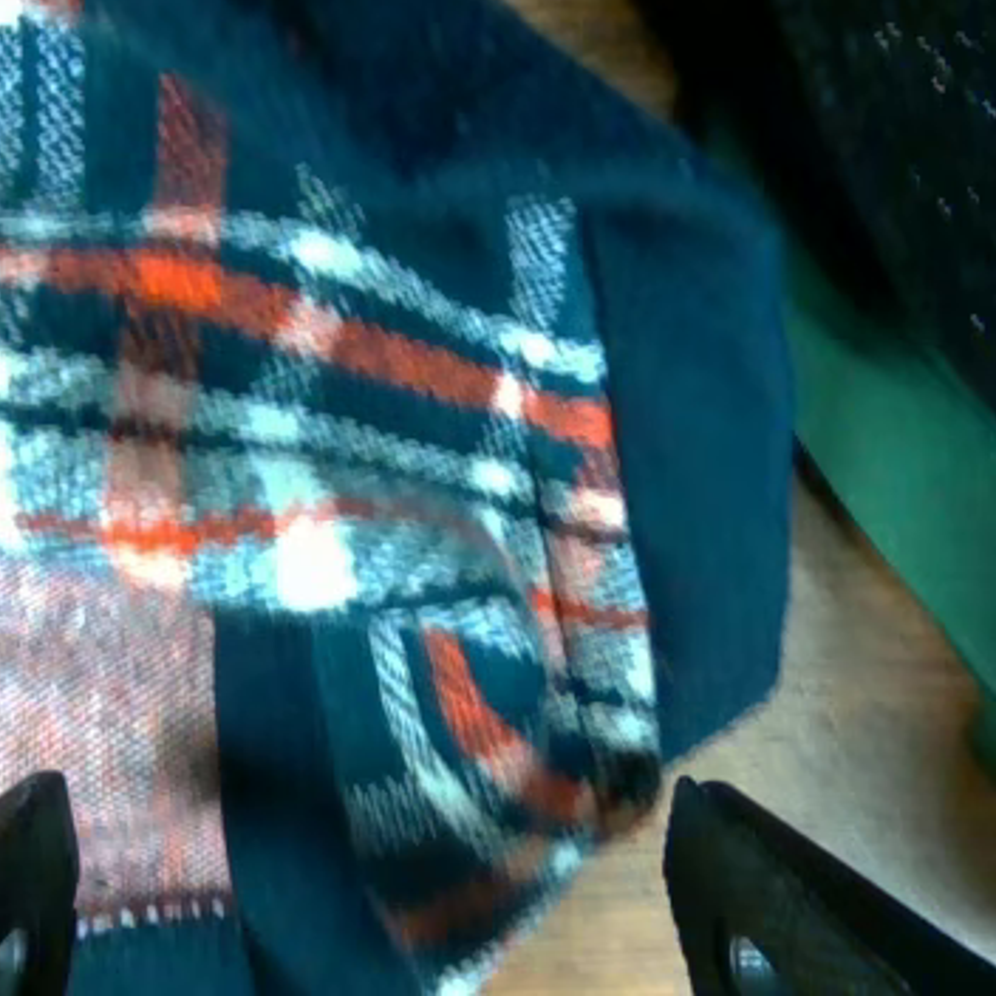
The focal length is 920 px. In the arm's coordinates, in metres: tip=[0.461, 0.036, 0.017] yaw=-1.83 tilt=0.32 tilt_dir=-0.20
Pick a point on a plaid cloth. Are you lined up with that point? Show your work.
Plaid cloth: at (190, 307)
Going straight down, the gripper lands at: (393, 777)
Error right in the image ≈ -0.020 m
Error up in the image ≈ 0.053 m
Image right, in the arm's axes = (cos(yaw), sin(yaw)) = (cos(-1.83), sin(-1.83)) = (-0.256, -0.967)
Image up, in the arm's axes = (-sin(yaw), cos(yaw)) = (0.967, -0.256)
Move = error right * image right + error up * image up = -0.020 * (-0.256, -0.967) + 0.053 * (0.967, -0.256) = (0.056, 0.006) m
Target = tip + move = (0.461, 0.036) + (0.056, 0.006) = (0.517, 0.042) m
Length of the move = sqrt(0.056^2 + 0.006^2) = 0.056 m
Lined up (within 0.02 m)? 0.056 >= 0.02, so no
